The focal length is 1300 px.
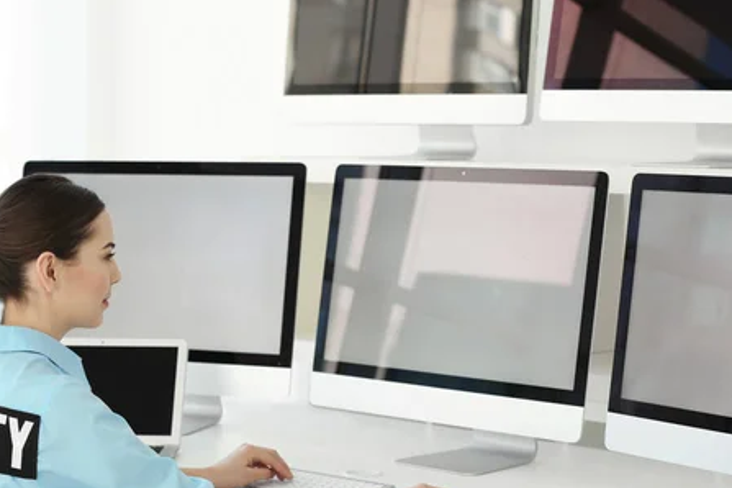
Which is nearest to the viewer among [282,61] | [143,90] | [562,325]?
[562,325]

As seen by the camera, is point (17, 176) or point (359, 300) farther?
point (17, 176)

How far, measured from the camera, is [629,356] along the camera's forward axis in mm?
1896

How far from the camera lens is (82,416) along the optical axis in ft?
4.76

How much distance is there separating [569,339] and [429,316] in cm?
24

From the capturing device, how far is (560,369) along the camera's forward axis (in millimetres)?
1958

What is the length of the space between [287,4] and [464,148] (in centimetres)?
44

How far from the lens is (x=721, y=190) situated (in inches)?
72.6

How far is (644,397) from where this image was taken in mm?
1871

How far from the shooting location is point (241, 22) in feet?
10.1

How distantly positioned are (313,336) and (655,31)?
98 centimetres

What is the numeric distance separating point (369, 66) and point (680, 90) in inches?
24.0

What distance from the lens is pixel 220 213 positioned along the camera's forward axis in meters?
2.28

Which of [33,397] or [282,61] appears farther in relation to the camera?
[282,61]

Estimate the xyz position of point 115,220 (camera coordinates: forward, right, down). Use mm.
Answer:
(2338, -450, -43)

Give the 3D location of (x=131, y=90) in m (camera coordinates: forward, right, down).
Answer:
(3.31, -0.59, -0.39)

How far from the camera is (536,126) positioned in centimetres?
255

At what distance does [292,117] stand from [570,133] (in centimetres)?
53

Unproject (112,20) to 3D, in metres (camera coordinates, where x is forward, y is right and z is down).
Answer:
(3.34, -0.65, -0.57)

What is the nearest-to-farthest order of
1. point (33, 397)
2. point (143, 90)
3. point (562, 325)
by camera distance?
1. point (33, 397)
2. point (562, 325)
3. point (143, 90)

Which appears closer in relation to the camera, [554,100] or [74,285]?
[74,285]

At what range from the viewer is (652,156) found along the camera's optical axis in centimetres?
239

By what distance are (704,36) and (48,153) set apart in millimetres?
1921
